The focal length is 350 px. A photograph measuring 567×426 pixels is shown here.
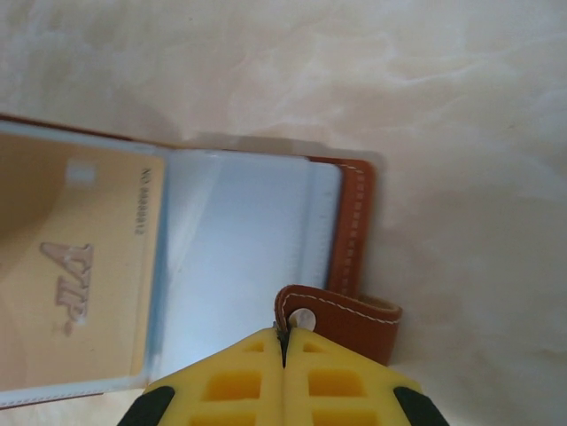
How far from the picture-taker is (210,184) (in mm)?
121

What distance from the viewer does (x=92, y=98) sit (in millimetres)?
175

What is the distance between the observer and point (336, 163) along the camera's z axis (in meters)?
0.11

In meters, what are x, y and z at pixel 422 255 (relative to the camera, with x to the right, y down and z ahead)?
(0.041, 0.011, 0.103)

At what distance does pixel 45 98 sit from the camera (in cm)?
19.5

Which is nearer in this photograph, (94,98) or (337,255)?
(337,255)

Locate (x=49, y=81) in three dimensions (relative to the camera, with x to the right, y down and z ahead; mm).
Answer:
(-131, -76, 193)

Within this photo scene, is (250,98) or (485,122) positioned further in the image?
(250,98)

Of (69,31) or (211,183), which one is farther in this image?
(69,31)

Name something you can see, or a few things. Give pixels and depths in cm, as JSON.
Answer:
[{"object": "credit card", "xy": [75, 266], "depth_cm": 11.7}]

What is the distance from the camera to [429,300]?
102 millimetres

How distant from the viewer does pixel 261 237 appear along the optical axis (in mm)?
115

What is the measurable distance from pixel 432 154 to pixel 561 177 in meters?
0.03

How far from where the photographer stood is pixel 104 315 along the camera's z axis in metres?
0.12

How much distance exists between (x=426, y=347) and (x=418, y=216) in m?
0.04

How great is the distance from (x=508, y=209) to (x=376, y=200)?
0.117 feet

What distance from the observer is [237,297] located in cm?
12.1
